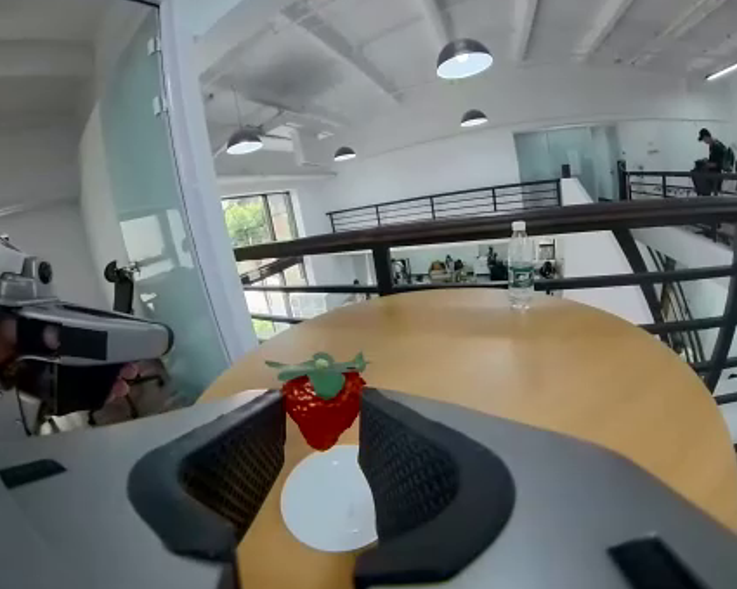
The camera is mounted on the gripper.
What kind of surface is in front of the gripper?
A light brown wooden tabletop

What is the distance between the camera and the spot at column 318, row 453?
36.1 centimeters.

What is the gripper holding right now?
A red strawberry with green leaves

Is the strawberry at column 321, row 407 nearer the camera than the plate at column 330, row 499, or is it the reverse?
The strawberry.

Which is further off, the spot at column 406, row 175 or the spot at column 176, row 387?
The spot at column 406, row 175.

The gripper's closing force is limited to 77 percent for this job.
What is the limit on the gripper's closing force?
The closing force is limited to 77 percent.

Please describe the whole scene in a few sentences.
A gripper holds a strawberry above a white plate on a rounded wooden table, with a clear bottle standing near the far edge. Behind the table are dark railings, white walls and hanging dome lamps. Another robot arm is at the left, and a person in dark clothes stands in the background on the right.

